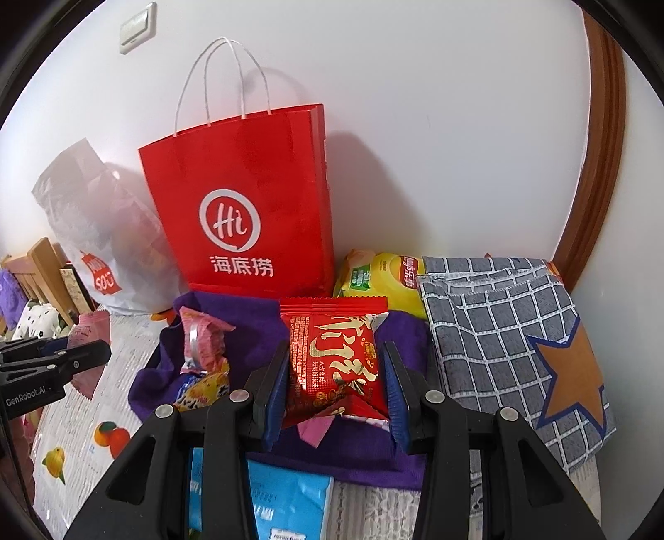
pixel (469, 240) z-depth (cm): 39.5
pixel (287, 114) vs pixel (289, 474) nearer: pixel (289, 474)
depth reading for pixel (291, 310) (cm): 12.5
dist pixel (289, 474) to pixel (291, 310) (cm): 14.3
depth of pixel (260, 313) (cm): 34.9
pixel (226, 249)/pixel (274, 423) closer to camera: pixel (274, 423)
